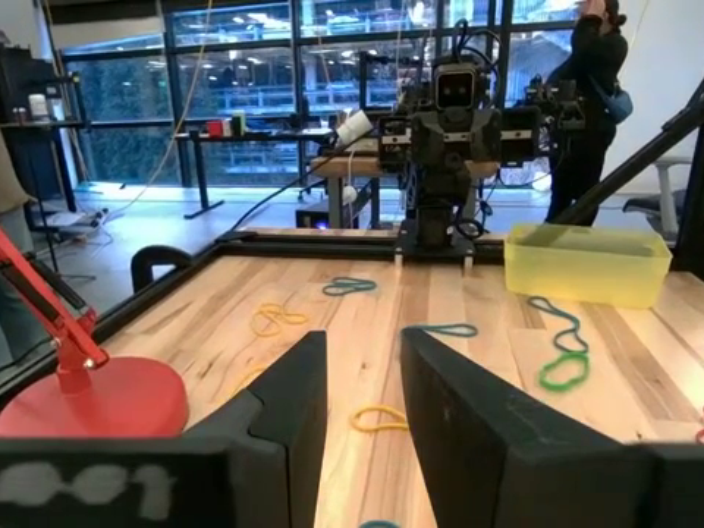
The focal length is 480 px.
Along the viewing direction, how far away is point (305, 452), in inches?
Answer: roughly 2.7 in
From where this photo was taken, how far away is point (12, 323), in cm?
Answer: roughly 173.9 cm
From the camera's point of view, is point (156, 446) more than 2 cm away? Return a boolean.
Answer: true
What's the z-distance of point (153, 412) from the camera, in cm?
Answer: roughly 36.4 cm
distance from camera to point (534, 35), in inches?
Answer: roughly 160.4 in
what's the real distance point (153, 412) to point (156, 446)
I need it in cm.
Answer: roughly 37.2 cm
